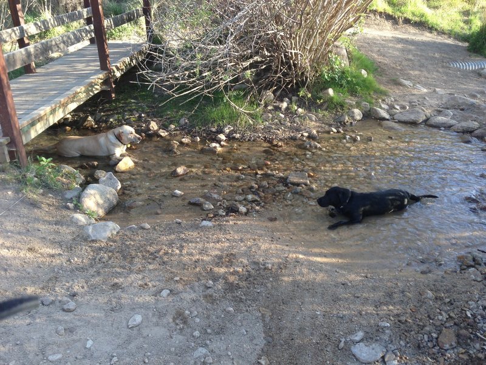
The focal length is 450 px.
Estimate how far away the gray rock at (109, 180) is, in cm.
665.2
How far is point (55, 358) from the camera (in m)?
3.436
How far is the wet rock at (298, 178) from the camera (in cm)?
678.9
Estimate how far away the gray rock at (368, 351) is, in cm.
358.8
